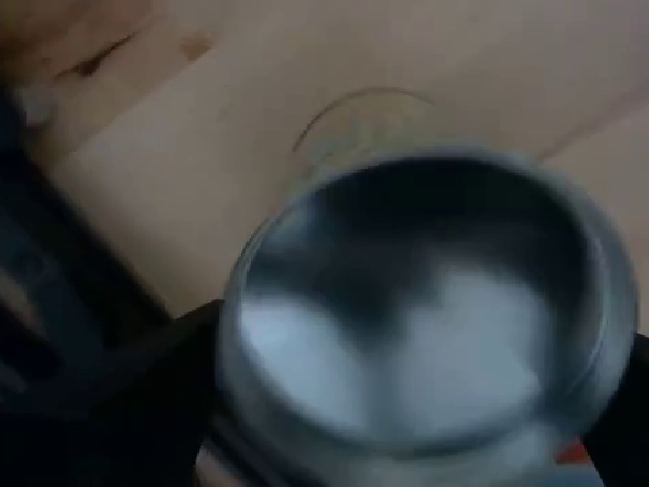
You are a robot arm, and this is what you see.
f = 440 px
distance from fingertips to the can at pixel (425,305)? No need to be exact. It measures 1in.
